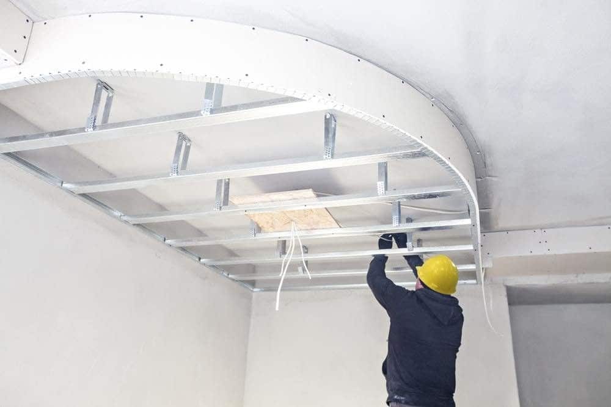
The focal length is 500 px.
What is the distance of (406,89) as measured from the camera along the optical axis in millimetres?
2252

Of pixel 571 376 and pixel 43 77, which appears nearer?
pixel 43 77

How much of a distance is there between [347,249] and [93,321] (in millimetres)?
2196

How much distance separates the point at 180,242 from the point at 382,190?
179 centimetres

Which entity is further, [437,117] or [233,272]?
[233,272]

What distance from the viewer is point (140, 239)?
3.73 meters

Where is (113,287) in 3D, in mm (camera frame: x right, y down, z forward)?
(-1321, 582, 3430)

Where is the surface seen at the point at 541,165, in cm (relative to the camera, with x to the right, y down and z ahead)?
(138, -23, 291)

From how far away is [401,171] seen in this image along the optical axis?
3117 millimetres

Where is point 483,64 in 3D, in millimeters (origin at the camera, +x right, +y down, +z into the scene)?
(761, -593, 2125)

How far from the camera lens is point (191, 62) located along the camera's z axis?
6.41 ft

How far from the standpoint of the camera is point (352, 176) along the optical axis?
10.7ft

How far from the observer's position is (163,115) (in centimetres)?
271

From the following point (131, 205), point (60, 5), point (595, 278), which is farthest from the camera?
point (595, 278)

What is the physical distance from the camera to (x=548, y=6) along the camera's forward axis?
1.81 meters

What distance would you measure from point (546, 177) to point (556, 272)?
181 cm

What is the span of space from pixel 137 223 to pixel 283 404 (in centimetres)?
236

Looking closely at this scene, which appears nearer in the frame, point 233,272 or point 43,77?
point 43,77

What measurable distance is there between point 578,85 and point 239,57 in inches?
59.2

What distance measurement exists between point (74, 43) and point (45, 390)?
1.96 m

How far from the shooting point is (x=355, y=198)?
9.51 ft

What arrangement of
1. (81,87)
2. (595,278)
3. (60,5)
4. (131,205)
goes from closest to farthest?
(60,5), (81,87), (131,205), (595,278)

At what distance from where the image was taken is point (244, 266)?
201 inches
